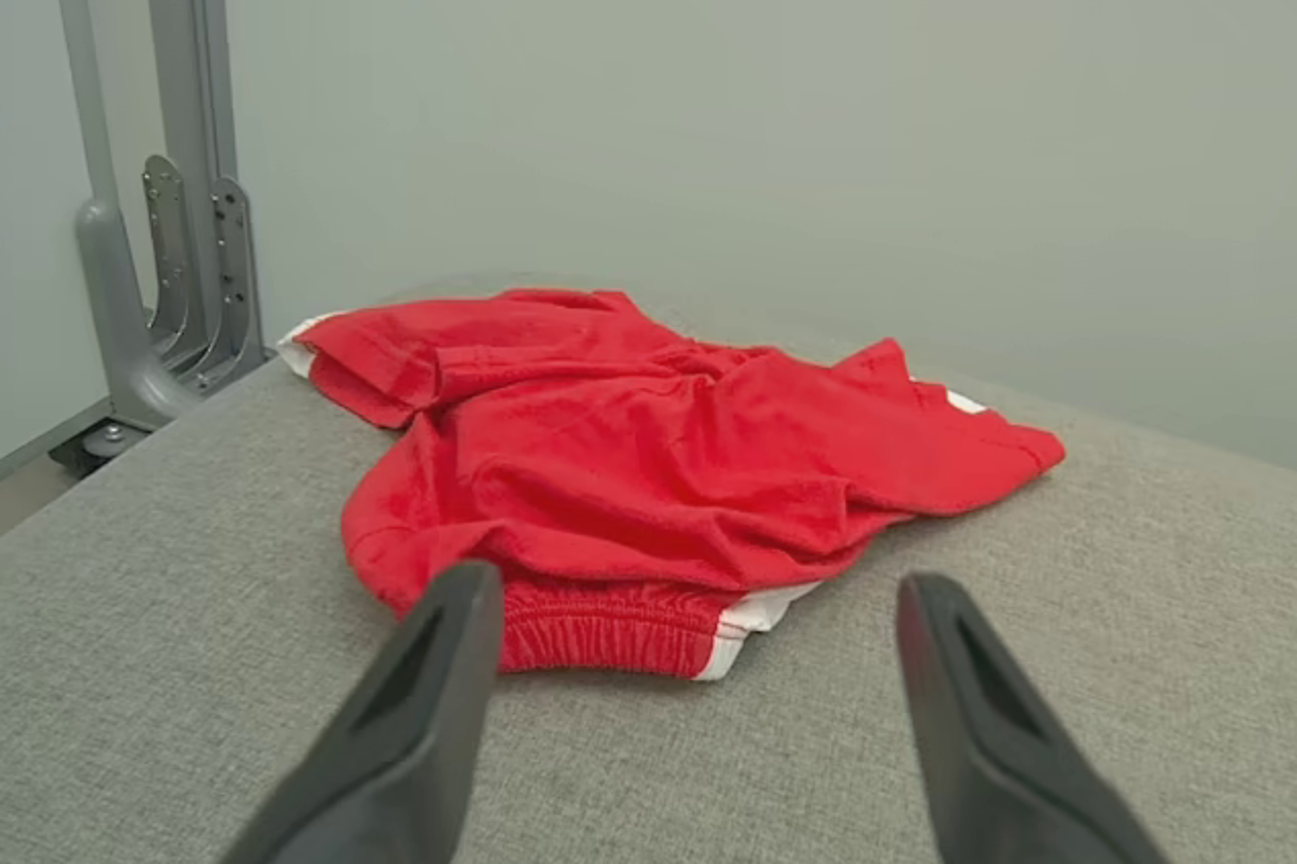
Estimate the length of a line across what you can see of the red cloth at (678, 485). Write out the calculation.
Physical size ≈ 20.9 cm
Edge pixels: (370, 472), (991, 500)
Size in pixels = √((991 - 370)² + (500 - 472)²) = 622 px
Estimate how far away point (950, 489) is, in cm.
34.3
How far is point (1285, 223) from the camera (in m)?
0.640
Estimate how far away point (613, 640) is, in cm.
25.8
